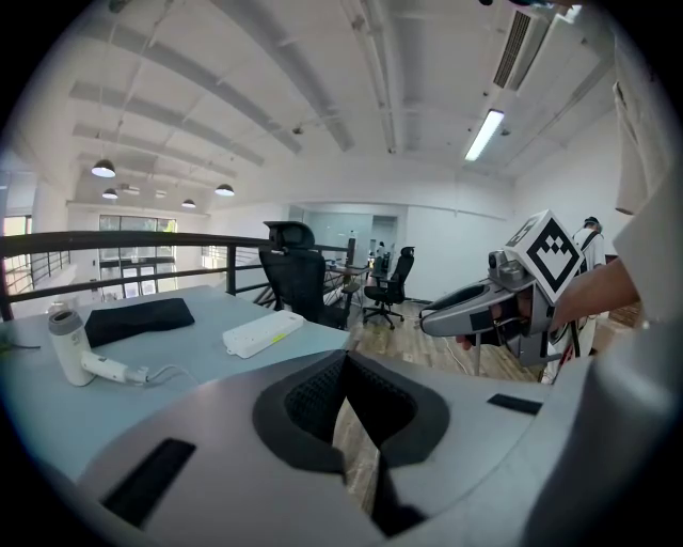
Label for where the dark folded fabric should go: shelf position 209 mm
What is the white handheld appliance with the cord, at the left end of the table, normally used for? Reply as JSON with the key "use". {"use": "drying hair"}
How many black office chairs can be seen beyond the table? There are two black office chairs.
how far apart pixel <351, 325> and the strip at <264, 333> 1.89 m
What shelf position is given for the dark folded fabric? 209 mm
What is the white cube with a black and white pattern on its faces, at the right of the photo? It is a tracking marker cube mounted on a hand-held gripper.
